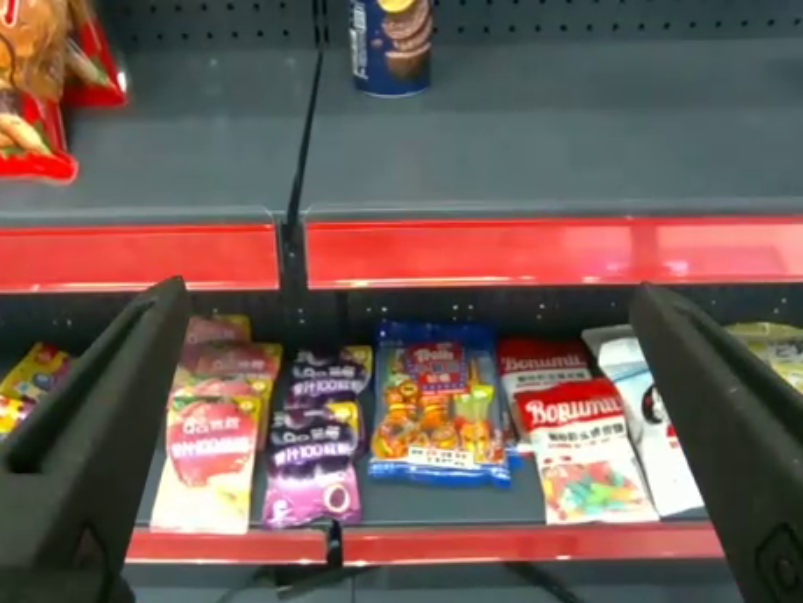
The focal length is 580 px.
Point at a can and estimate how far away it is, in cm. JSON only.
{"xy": [404, 70], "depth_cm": 45.5}
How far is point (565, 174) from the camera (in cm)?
36.6
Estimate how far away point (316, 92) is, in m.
0.495
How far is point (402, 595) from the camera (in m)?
0.964
